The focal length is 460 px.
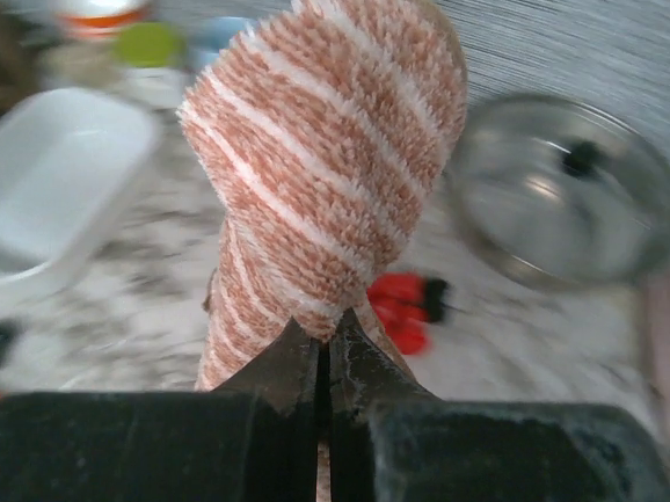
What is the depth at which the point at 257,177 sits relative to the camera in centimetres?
10.5

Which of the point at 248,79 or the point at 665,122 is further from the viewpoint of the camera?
the point at 665,122

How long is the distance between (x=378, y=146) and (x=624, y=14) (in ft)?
1.748

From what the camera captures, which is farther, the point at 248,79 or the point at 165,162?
the point at 165,162

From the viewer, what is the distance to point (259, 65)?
10.3 cm

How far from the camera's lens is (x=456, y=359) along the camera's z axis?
463mm

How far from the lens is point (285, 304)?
0.111 meters

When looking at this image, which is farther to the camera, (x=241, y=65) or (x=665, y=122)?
(x=665, y=122)

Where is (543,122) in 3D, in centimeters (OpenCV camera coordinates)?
(26.4, -16.3, 57.7)

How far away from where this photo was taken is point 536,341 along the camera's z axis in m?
0.481

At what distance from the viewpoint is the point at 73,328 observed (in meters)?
0.447

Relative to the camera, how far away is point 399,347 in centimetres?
44.8

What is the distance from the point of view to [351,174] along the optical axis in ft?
0.335

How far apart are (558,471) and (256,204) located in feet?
0.285

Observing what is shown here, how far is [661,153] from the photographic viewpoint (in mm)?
535

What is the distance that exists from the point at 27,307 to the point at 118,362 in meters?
0.116

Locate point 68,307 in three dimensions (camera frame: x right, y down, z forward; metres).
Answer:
(-0.270, 0.058, 0.457)

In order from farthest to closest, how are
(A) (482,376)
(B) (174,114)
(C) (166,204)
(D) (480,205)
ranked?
(B) (174,114), (D) (480,205), (C) (166,204), (A) (482,376)

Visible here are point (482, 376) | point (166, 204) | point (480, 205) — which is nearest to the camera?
point (482, 376)

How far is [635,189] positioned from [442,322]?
300mm

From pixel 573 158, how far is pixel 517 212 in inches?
4.51

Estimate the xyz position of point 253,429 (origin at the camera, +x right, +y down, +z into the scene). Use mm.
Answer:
(-6, 13, 33)

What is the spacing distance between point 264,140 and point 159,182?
1.615 feet
